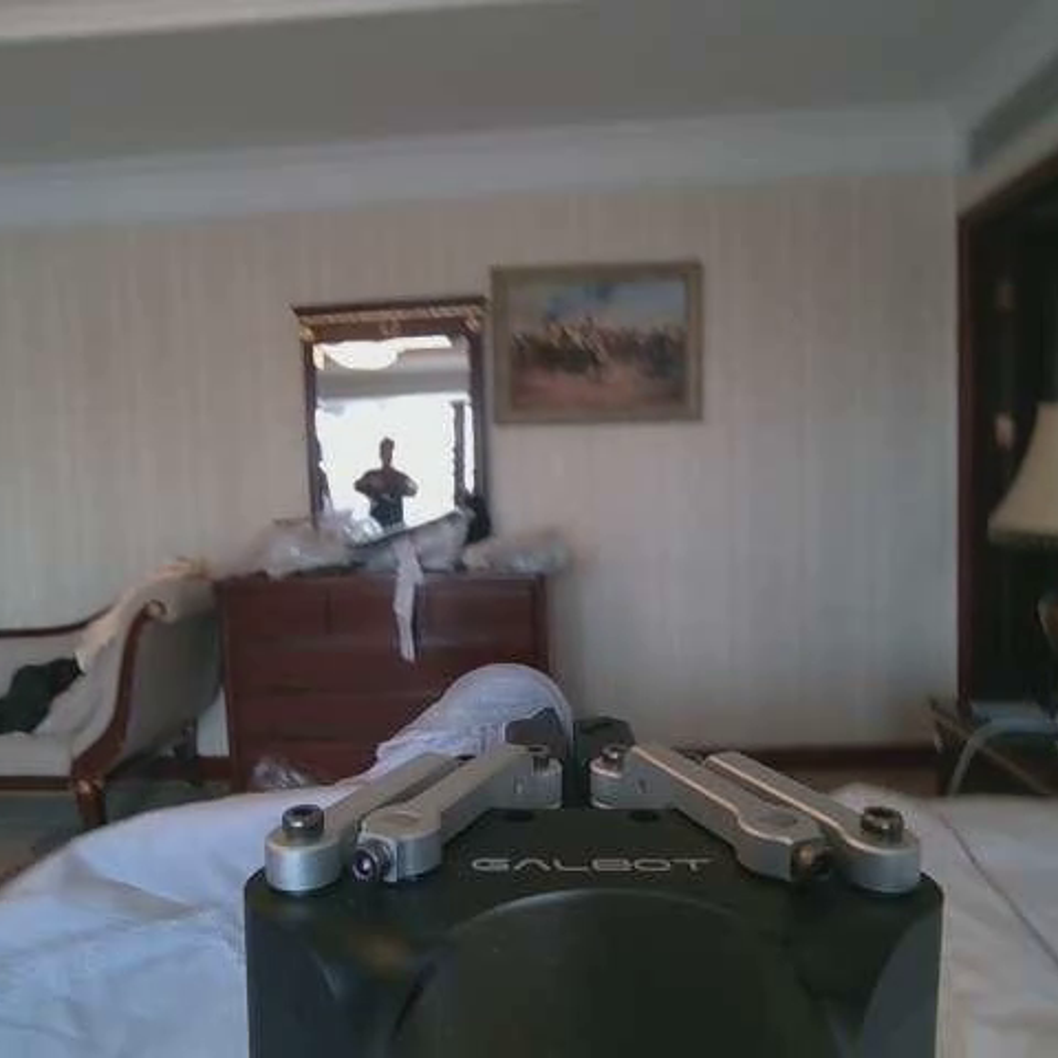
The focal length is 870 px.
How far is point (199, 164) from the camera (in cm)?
343.0
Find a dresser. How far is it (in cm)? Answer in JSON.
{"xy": [384, 662], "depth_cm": 302.5}
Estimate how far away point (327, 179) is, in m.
3.404
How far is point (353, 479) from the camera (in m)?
3.436
